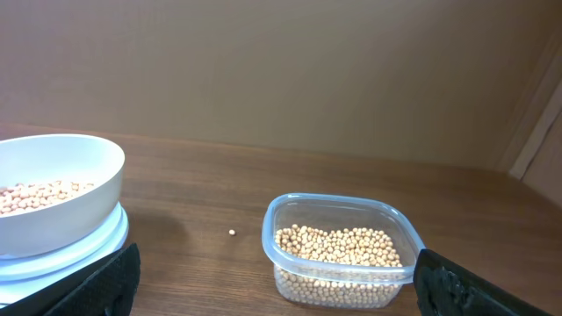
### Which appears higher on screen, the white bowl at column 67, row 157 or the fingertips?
The white bowl at column 67, row 157 is higher in the picture.

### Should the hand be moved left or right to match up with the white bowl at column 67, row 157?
Looks like left.

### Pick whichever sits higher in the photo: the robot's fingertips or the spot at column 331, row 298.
In the photo, the robot's fingertips appear higher than the spot at column 331, row 298.

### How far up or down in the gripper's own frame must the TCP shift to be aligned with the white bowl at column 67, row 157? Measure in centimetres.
It's 7.6 cm down.

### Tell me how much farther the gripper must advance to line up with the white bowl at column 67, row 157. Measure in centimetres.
24.8 cm along the approach axis.

